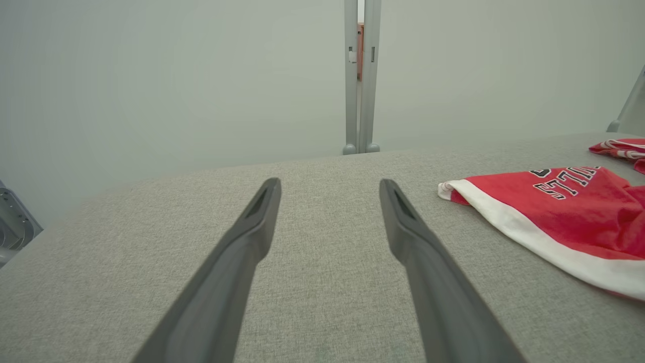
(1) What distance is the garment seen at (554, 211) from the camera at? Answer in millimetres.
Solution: 217 mm
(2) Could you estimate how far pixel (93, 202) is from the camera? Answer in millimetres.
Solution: 344 mm
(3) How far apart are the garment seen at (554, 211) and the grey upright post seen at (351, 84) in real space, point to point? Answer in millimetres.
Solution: 526 mm
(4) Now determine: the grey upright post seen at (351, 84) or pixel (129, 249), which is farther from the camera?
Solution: the grey upright post seen at (351, 84)
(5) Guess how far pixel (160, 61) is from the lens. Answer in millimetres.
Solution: 560 mm
